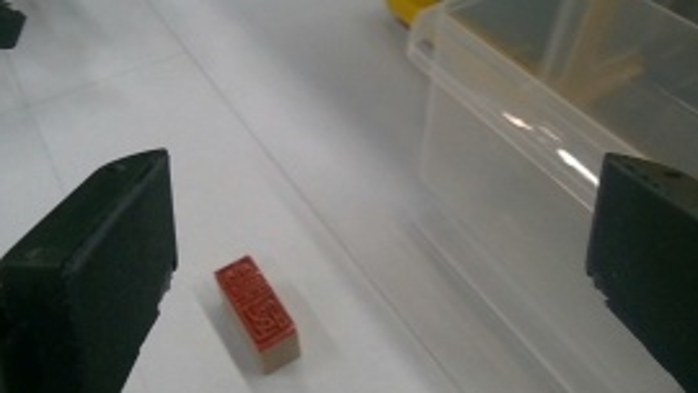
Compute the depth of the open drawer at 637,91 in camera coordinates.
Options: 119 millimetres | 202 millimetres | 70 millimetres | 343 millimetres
202 millimetres
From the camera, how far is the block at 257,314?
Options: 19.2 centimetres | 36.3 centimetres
19.2 centimetres
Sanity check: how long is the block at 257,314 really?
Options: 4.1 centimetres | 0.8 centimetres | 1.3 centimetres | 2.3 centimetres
4.1 centimetres
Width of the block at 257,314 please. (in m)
0.016 metres.
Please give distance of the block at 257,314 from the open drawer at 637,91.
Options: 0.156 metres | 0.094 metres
0.156 metres
